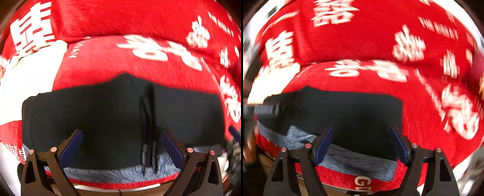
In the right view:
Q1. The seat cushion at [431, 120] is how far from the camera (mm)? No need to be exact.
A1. Around 206 millimeters.

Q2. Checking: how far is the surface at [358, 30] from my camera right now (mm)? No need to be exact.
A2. Close to 340 millimeters.

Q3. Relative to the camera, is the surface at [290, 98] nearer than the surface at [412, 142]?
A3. No.

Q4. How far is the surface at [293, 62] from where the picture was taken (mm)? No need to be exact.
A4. Roughly 466 millimeters from the viewpoint.

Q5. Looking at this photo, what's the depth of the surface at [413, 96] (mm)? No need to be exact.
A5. 266 millimeters, roughly.

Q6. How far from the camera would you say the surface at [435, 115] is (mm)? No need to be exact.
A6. It's about 218 millimeters away.

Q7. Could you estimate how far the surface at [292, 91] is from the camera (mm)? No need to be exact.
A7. 300 millimeters.

